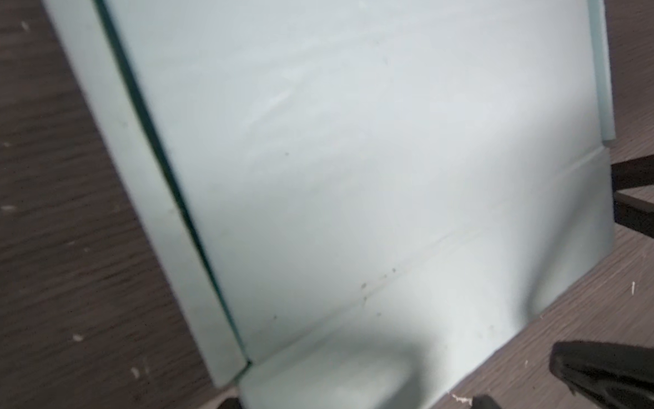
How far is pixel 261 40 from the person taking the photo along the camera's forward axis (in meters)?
0.07

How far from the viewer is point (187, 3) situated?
2.51 inches

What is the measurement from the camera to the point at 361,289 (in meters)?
0.08

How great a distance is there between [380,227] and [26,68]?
3.46 inches

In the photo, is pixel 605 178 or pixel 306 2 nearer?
pixel 306 2

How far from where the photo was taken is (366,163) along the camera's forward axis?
8.1cm

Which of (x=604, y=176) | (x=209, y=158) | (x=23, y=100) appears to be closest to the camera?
(x=209, y=158)

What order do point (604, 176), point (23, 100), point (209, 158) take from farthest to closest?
point (604, 176)
point (23, 100)
point (209, 158)

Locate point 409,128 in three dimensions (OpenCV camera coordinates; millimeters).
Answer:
(20, -17, 86)

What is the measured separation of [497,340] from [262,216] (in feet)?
0.25

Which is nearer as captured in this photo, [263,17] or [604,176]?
[263,17]

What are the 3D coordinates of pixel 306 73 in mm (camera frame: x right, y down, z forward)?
(-4, -24, 74)

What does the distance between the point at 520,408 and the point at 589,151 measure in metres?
0.13

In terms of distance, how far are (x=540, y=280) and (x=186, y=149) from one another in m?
0.11

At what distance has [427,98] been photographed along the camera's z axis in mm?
88

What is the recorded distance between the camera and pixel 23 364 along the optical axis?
9.4cm

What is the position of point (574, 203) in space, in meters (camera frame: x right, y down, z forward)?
(0.082, 0.000, 0.118)

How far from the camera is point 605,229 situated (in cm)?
12.6

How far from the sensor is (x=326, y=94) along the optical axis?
0.08 meters

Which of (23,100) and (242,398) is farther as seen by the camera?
(23,100)

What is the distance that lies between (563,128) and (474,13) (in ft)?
0.16

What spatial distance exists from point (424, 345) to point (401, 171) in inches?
1.59

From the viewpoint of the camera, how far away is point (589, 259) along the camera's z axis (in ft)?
0.40
